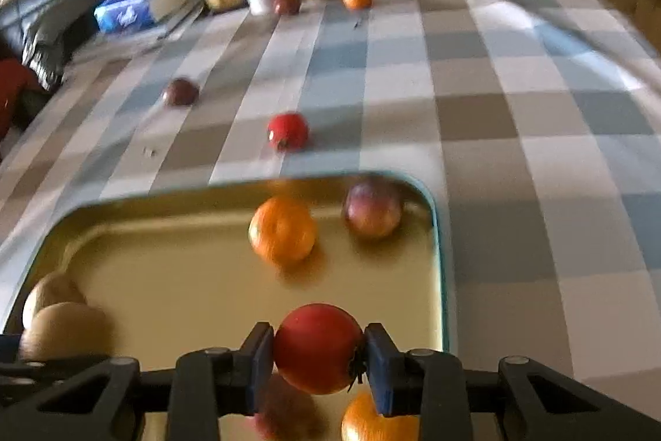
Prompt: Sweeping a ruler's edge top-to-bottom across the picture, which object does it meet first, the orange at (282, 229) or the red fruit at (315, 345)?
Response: the orange

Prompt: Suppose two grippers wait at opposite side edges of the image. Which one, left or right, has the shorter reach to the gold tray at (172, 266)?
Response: left

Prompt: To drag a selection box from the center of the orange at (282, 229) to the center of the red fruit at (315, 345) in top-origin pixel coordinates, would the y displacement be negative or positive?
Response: positive

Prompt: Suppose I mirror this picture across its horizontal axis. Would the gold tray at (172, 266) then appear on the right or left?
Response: left

